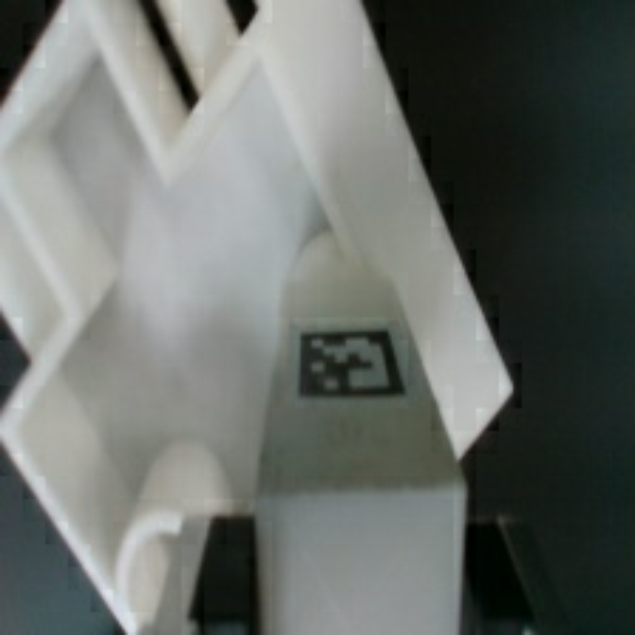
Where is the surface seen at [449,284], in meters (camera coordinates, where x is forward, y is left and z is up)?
(0.126, -0.036, 0.004)

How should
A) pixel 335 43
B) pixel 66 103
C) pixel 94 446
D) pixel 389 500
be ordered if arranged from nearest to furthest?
pixel 389 500 → pixel 335 43 → pixel 66 103 → pixel 94 446

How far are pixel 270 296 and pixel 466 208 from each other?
69 millimetres

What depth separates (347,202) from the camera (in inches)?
4.83

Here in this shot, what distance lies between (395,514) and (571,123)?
122mm

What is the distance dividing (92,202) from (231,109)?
0.163ft

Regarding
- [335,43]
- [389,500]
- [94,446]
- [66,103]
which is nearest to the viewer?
[389,500]

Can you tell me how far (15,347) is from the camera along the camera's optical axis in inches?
6.22

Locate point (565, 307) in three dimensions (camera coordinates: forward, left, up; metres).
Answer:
(0.161, -0.087, 0.001)

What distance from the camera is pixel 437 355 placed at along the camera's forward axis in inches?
5.11

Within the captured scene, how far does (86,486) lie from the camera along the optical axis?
0.495 ft

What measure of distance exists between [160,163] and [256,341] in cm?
5.1

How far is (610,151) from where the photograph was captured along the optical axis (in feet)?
0.50

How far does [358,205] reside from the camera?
123mm

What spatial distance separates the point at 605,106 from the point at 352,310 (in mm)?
107

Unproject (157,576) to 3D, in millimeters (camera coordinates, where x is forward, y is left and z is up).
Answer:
(160, 59, -53)

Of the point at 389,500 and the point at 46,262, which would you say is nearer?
the point at 389,500

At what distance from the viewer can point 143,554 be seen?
156 mm

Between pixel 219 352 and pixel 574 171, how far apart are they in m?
0.13

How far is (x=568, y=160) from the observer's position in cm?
15.2

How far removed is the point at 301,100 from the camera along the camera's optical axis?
0.387 feet

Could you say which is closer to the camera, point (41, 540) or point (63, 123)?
point (63, 123)
